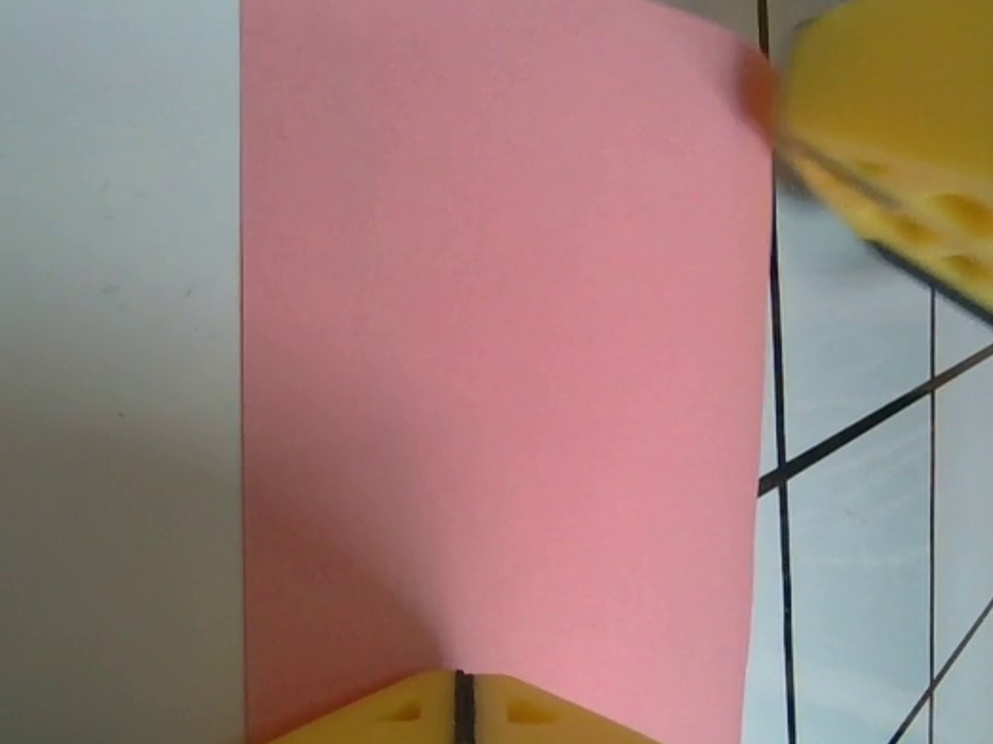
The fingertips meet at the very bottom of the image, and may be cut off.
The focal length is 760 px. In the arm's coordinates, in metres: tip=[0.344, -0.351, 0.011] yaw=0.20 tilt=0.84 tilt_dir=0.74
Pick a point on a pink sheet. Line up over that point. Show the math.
Pink sheet: pixel (505, 200)
Spot straight below the gripper: (441, 701)
Error right in the image ≈ 0.010 m
Error up in the image ≈ 0.065 m
Image right, in the arm's axes = (cos(yaw), sin(yaw)) = (cos(0.20), sin(0.20)) = (0.980, 0.199)
Image up, in the arm's axes = (-sin(yaw), cos(yaw)) = (-0.199, 0.980)
Move = error right × image right + error up × image up = 0.010 × (0.980, 0.199) + 0.065 × (-0.199, 0.980) = (-0.003, 0.066) m
Target = tip + move = (0.344, -0.351) + (-0.003, 0.066) = (0.341, -0.285) m
Distance to move = √((-0.003)² + 0.066²) = 0.066 m
Lined up already (within 0.02 m)? 0.066 ≥ 0.02, so no
